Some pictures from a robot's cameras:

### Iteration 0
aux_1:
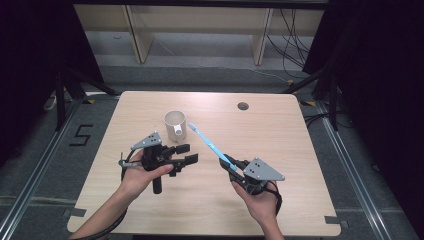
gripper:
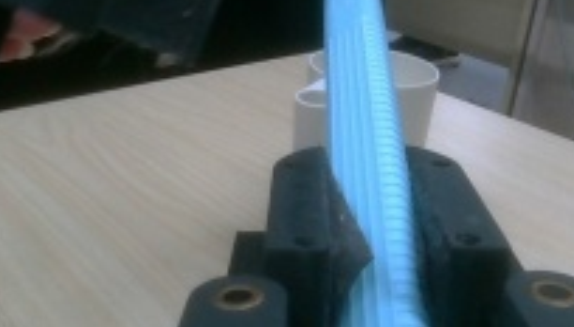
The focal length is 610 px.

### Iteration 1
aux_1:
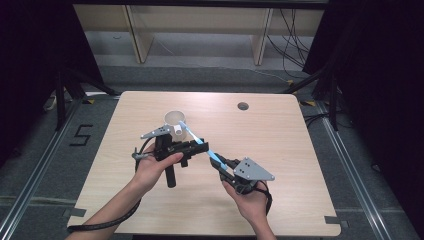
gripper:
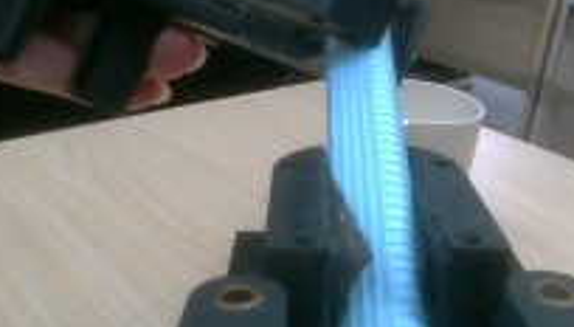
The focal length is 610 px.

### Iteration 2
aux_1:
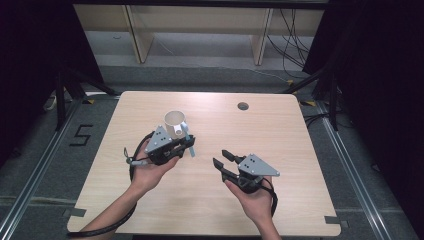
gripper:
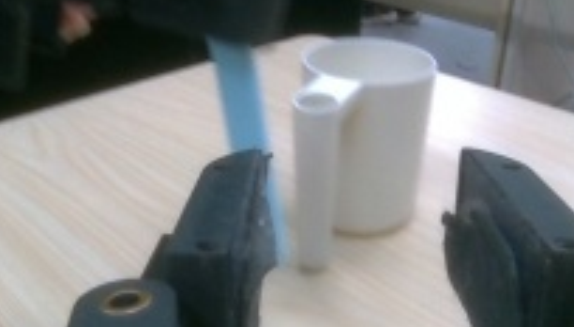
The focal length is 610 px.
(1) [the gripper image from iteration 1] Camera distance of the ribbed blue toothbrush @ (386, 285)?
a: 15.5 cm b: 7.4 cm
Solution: b
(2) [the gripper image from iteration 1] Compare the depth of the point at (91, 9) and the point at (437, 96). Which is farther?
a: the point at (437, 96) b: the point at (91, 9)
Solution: a
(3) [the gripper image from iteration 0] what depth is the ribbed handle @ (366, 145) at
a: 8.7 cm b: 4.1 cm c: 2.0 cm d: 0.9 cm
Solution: a
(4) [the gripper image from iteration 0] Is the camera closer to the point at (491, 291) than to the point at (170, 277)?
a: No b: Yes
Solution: b
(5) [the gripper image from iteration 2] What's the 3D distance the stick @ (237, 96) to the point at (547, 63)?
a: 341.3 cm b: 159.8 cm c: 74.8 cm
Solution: b
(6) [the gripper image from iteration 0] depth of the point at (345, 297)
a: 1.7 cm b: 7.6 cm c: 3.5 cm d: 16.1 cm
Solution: b
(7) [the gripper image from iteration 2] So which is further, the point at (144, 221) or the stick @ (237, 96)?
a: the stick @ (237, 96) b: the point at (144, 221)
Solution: b
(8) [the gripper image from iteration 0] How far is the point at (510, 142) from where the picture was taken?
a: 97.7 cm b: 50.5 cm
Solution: b
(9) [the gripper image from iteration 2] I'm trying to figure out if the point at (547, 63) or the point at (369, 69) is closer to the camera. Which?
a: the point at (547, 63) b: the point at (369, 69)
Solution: b
